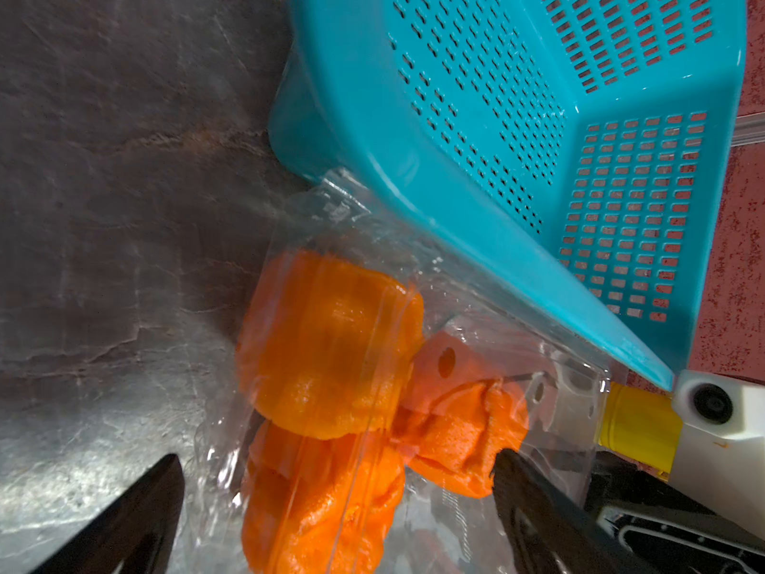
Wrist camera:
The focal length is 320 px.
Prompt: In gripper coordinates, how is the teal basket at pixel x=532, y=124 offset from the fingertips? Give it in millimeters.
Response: 163mm to the right, then 78mm up, then 236mm forward

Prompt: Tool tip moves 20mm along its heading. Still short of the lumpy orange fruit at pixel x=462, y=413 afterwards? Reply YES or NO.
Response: YES

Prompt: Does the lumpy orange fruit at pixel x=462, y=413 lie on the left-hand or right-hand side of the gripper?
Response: right

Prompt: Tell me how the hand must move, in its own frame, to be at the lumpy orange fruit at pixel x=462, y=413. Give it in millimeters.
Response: 55mm to the right, then 25mm down, then 41mm forward

